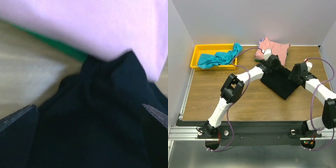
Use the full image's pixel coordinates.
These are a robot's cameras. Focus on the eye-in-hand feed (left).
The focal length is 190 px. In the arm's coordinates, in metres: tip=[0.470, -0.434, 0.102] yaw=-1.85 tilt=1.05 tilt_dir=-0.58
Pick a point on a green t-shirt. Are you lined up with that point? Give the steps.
Green t-shirt: at (69, 51)
Spot straight below the gripper: (68, 108)
Gap right in the image ≈ 0.004 m
Gap up in the image ≈ 0.063 m
Image right, in the arm's axes = (cos(yaw), sin(yaw)) = (cos(-1.85), sin(-1.85)) = (-0.276, -0.961)
Image up, in the arm's axes = (-sin(yaw), cos(yaw)) = (0.961, -0.276)
Move = gap right · image right + gap up · image up = 0.004 · (-0.276, -0.961) + 0.063 · (0.961, -0.276) = (0.059, -0.021) m
New position = tip + move = (0.470, -0.434) + (0.059, -0.021) = (0.529, -0.455) m
Distance to move = √(0.059² + (-0.021)²) = 0.063 m
Lined up (within 0.02 m)? 0.063 ≥ 0.02, so no
